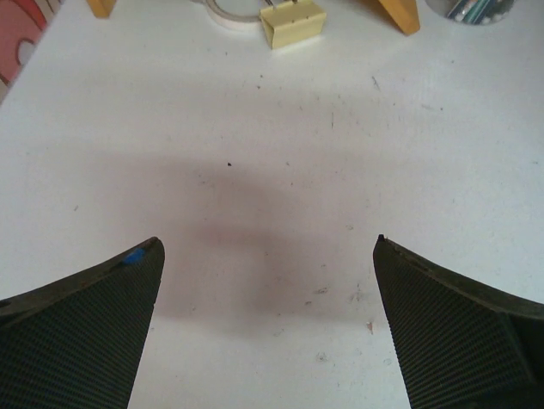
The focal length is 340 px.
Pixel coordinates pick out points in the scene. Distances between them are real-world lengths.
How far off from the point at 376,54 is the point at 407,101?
0.186ft

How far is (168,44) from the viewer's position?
0.30 meters

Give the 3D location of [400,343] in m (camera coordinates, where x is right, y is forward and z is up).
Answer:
(0.046, 0.121, -0.050)

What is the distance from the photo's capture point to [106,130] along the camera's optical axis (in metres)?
0.26

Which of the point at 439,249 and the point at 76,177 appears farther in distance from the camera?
the point at 76,177

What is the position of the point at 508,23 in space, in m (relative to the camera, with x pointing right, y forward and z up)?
(0.225, 0.319, 0.172)

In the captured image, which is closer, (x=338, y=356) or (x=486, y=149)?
(x=338, y=356)

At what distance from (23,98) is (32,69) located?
3.3 cm

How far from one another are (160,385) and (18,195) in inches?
6.62

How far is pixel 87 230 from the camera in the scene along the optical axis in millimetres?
227

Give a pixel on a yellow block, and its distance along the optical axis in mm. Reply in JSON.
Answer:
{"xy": [293, 19], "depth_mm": 287}

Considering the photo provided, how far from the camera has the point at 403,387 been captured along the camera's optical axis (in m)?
0.19

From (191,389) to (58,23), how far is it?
34.2 centimetres

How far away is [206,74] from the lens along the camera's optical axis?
289mm

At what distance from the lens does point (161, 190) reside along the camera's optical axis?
24.1 cm

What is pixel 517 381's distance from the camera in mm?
66

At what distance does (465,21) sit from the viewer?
1.040ft

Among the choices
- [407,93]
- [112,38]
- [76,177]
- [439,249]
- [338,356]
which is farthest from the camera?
[112,38]
